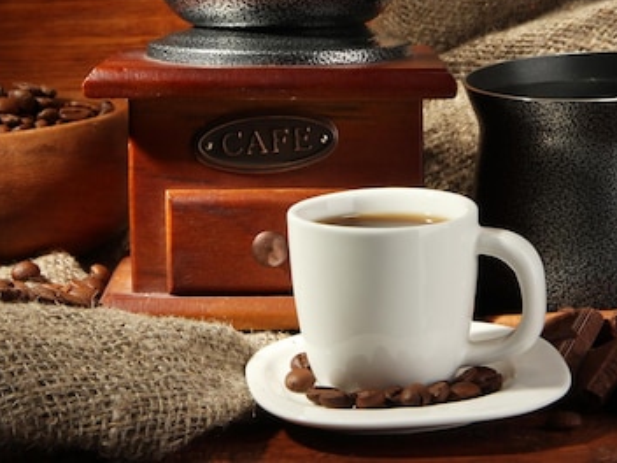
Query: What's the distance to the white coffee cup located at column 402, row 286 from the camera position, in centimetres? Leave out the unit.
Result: 76.8
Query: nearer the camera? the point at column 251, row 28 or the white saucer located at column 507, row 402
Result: white saucer located at column 507, row 402
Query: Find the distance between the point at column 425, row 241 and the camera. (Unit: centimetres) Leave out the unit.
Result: 76.5
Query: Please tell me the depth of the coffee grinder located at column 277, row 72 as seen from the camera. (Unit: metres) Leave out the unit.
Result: 0.863
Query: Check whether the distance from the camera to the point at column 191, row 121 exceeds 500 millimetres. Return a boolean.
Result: True
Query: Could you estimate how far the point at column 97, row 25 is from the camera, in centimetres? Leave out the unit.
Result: 113.5
